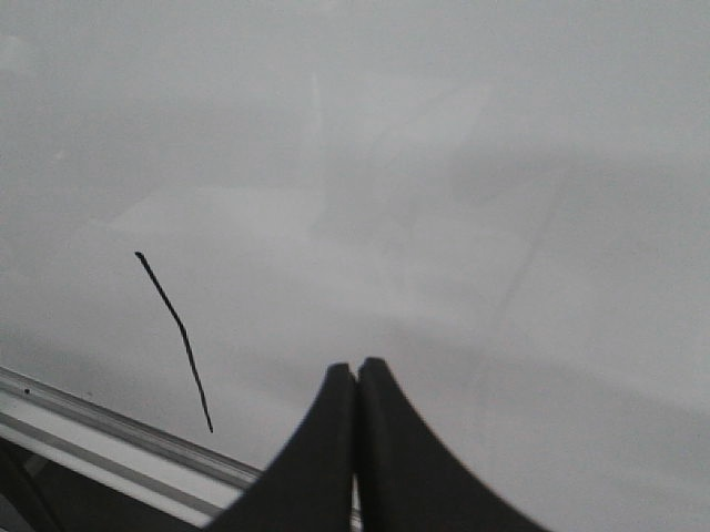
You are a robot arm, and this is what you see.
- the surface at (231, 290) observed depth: 11 inches
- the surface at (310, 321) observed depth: 11 inches
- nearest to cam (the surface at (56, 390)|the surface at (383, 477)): the surface at (383, 477)
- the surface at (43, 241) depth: 13 inches
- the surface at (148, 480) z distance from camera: 14 inches
